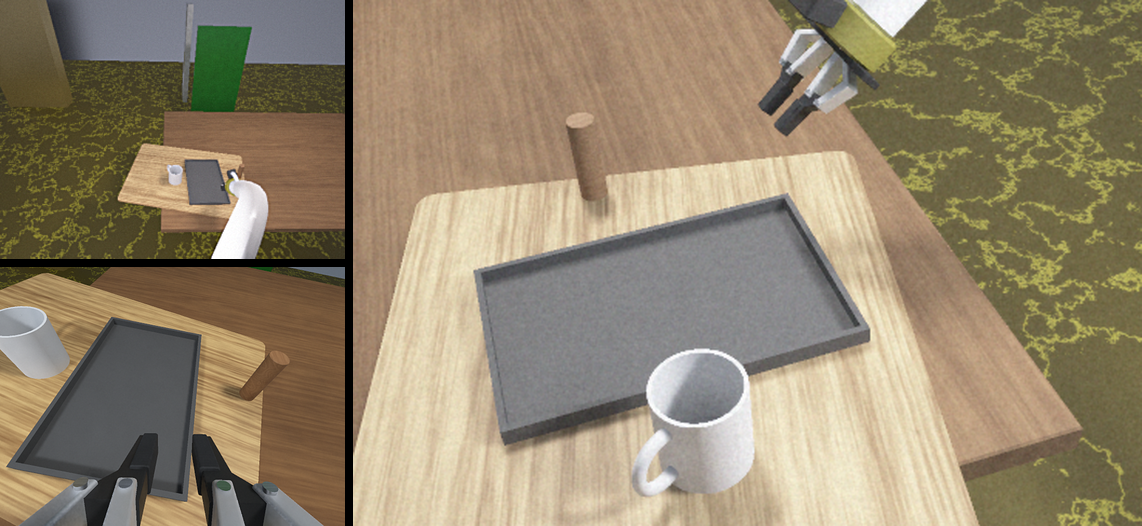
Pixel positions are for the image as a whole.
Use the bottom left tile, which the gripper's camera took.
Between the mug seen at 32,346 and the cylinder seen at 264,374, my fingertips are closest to the cylinder.
